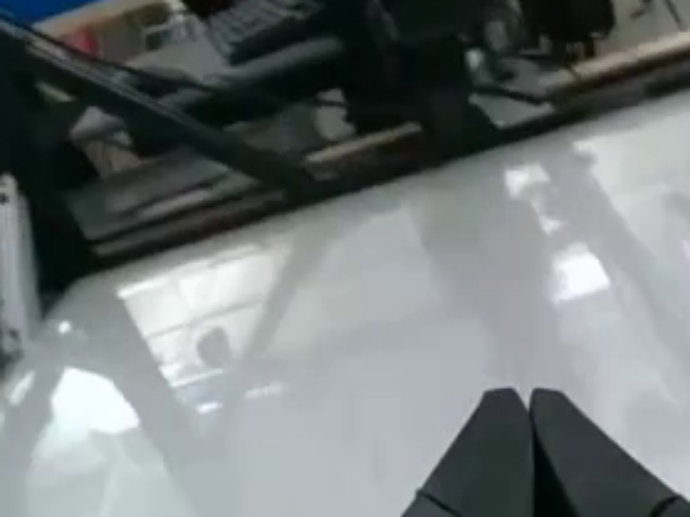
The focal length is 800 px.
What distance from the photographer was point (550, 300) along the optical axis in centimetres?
44.1

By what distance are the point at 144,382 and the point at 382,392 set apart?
0.187 m

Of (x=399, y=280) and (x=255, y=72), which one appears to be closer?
(x=399, y=280)

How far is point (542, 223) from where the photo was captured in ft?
1.735

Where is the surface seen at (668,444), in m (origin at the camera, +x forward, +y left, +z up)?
(0.312, -0.133, -0.076)

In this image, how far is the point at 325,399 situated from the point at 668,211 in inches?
9.49

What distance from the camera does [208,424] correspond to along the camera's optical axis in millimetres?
461

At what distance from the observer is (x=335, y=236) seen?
0.642m

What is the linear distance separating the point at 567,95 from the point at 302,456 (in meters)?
0.423

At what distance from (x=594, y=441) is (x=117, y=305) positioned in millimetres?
632

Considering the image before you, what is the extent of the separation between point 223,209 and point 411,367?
0.344 metres

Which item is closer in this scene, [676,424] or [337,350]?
[676,424]

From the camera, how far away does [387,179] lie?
0.711 m

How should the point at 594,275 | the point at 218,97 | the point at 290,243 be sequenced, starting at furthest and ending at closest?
the point at 218,97
the point at 290,243
the point at 594,275

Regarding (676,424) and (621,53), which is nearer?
(676,424)

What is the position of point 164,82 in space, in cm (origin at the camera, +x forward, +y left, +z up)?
(106.4, 22.4, 22.1)

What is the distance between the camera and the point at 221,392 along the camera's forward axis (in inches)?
19.15

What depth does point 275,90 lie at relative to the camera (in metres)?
1.056

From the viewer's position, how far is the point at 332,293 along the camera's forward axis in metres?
0.552

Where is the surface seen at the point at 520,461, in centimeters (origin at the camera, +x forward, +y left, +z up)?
(7.9, -1.8, -2.1)

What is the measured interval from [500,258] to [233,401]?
0.186 metres

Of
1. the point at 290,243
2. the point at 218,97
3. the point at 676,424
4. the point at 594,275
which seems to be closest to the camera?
the point at 676,424

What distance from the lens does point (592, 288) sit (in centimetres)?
43.7
